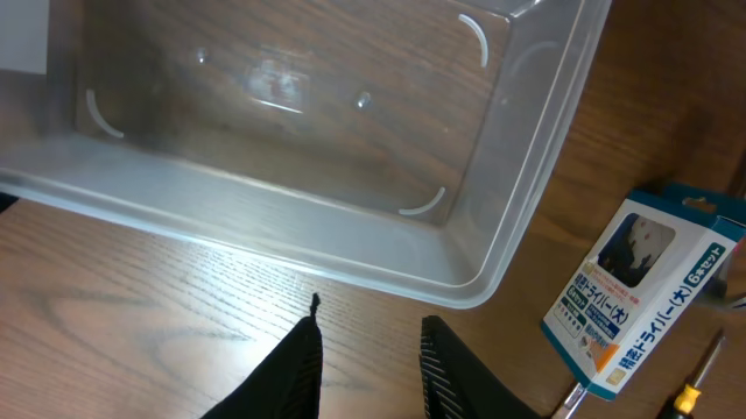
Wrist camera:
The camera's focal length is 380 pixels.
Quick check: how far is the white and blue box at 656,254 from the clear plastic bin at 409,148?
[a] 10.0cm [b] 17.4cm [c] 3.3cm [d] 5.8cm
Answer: b
